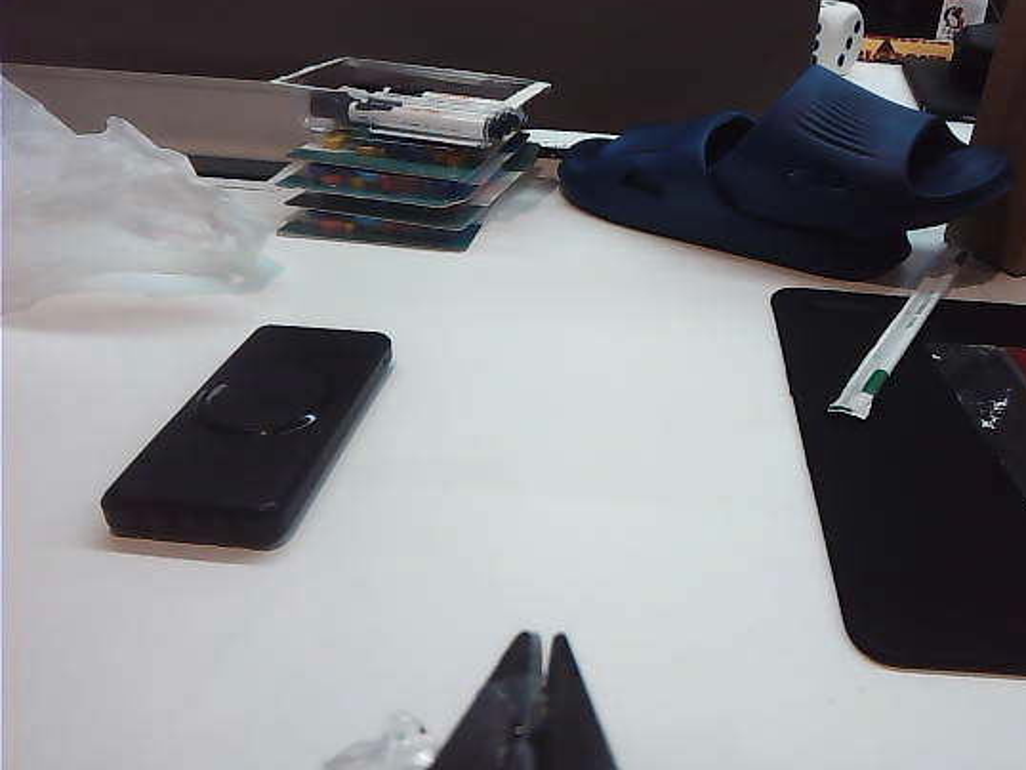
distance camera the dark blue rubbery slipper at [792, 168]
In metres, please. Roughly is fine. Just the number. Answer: 0.56
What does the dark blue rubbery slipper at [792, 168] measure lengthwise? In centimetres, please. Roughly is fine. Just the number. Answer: 14
